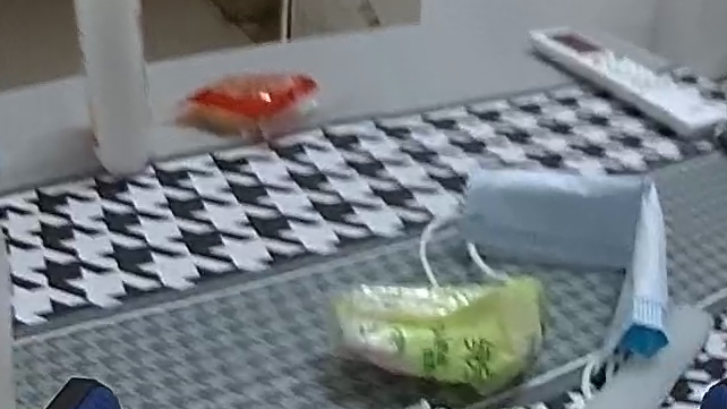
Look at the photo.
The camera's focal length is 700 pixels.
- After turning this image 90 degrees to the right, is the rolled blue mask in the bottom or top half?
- bottom
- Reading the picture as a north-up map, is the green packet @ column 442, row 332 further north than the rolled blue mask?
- no
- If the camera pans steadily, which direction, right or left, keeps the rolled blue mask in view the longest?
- right
